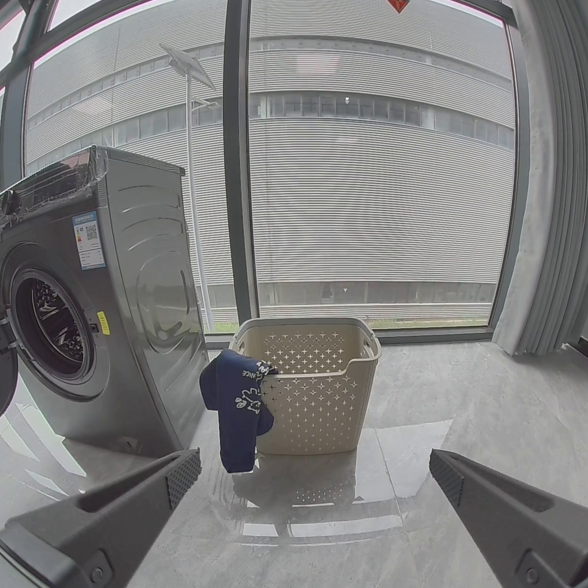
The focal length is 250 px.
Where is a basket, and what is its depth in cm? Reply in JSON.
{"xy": [325, 358], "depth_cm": 83.3}
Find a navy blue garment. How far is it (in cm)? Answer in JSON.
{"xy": [229, 381], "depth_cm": 54.4}
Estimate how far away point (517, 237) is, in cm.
109.9
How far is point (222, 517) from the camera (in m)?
0.519
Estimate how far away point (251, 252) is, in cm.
110.3
